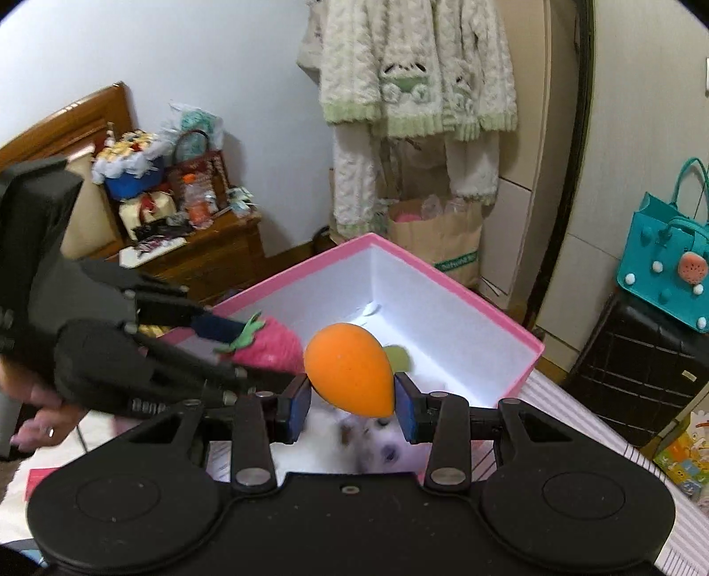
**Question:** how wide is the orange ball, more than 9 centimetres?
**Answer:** no

